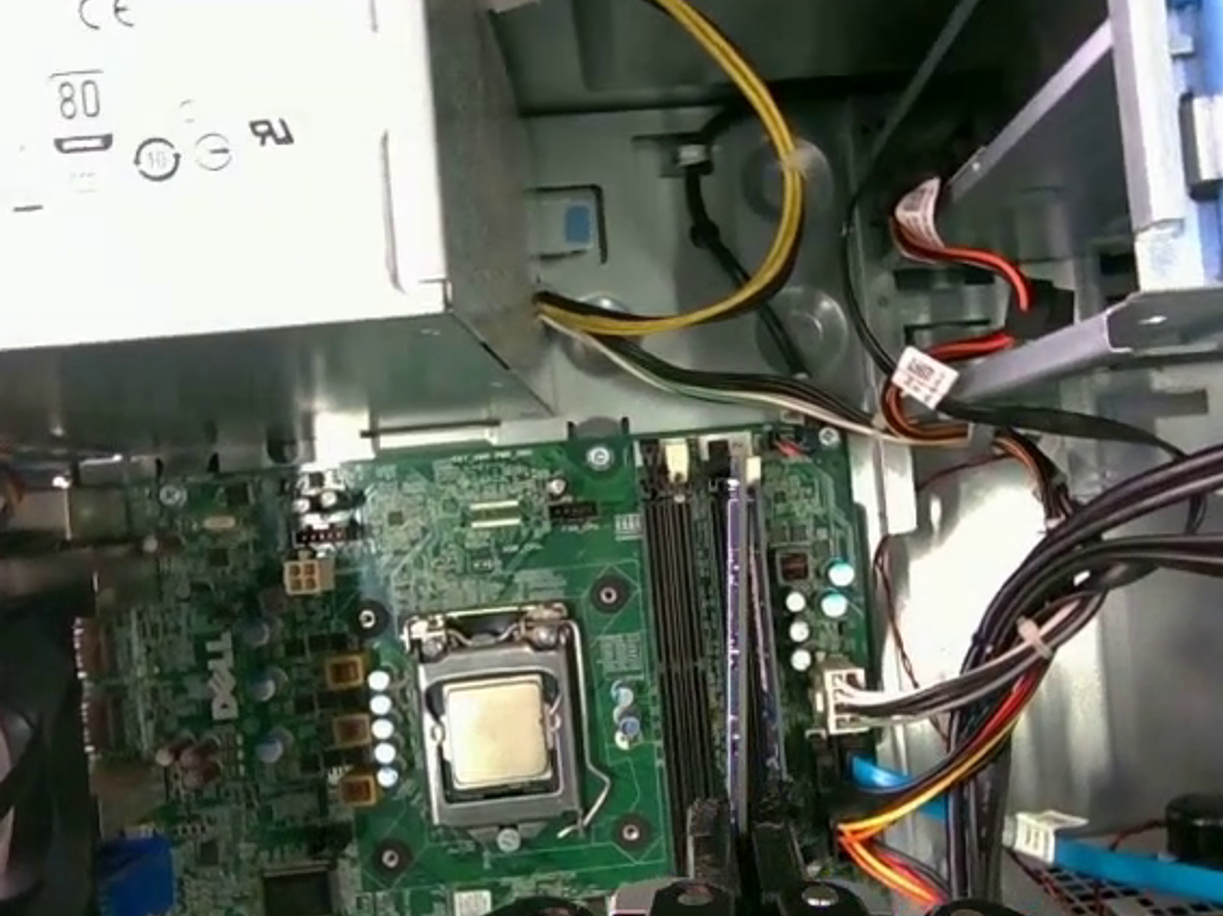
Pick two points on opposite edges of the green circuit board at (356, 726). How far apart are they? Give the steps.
Real size ≈ 16.5 cm
Edges: (127, 750), (660, 696)
Size in the image = √((660 − 127)² + (750 − 696)²) = 536 px
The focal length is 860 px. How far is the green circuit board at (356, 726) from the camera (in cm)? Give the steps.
Distance = focal length × real size ÷ size in the image = 860 × 16.5 ÷ 536 = 26.5 cm
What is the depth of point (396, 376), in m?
0.178
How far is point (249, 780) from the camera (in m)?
0.264
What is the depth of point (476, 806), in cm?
26.2
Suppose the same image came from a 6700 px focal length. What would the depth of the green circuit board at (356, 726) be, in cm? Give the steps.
Distance = focal length × real size ÷ size in the image = 6700 × 16.5 ÷ 536 = 206.2 cm
